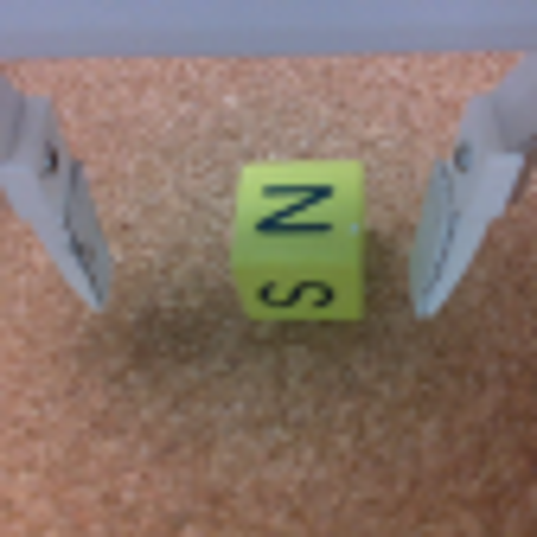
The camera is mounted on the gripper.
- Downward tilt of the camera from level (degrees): 57 deg
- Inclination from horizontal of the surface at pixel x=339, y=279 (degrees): 90 deg
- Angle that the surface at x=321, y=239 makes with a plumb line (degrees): 82 deg
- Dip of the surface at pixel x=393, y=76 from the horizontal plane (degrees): 0 deg
